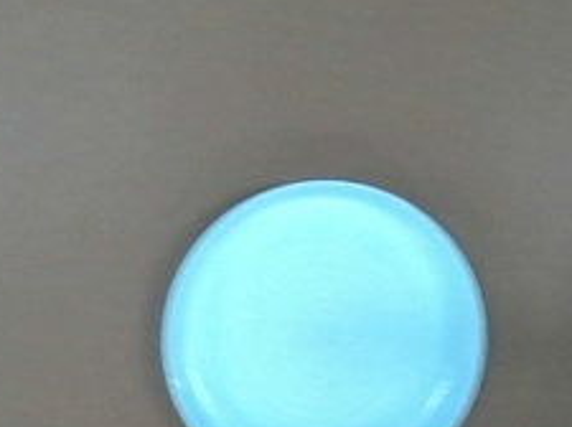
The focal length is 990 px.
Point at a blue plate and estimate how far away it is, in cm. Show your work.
Position in the image: (324, 321)
Opposite edges: (163, 339), (486, 339)
Apparent span = 486 − 163 = 323 px
True span ≈ 18.9 cm
Depth = focal length × true span / apparent span = 990 × 18.9 / 323 = 57.9 cm
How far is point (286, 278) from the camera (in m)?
0.583
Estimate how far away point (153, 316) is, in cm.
58.4
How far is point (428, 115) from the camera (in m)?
0.584
